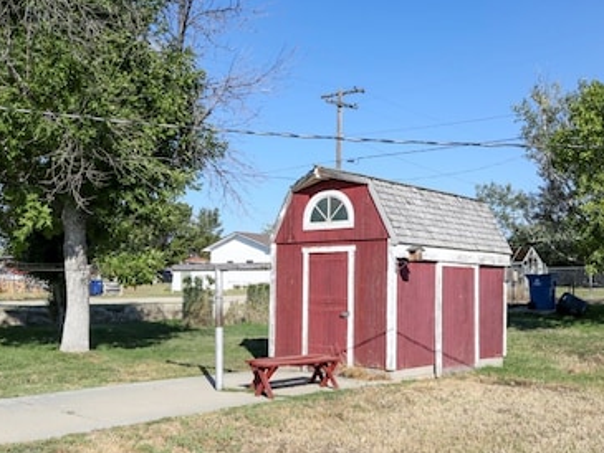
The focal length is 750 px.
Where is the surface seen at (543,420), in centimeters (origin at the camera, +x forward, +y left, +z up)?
(869, -280, -226)

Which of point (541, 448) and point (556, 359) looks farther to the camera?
point (556, 359)

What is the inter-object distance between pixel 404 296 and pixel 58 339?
412 inches

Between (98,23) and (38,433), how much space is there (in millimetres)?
9611

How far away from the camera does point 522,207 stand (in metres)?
42.5

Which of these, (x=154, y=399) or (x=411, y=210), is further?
(x=411, y=210)

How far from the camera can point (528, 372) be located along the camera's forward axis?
44.7ft

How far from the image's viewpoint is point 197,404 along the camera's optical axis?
9.54 meters

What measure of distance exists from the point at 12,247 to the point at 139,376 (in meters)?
6.60

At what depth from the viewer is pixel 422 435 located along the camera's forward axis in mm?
7762

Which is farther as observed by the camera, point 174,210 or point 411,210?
point 174,210

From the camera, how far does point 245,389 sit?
1091 cm

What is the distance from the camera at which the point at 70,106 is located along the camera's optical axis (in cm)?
1344

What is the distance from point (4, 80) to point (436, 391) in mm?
9515

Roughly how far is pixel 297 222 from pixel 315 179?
2.83ft

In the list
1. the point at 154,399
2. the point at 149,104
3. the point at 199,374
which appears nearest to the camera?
the point at 154,399

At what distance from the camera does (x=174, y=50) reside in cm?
1614

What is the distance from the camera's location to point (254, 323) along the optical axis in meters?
25.8

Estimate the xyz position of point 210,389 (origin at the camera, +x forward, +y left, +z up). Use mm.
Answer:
(10835, 1341, -2401)

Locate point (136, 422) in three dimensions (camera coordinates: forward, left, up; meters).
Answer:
(8.24, 1.87, -2.21)

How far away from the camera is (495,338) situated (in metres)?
14.9

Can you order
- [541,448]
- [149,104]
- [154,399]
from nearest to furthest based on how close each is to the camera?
[541,448] < [154,399] < [149,104]

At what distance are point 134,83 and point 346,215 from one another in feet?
17.4
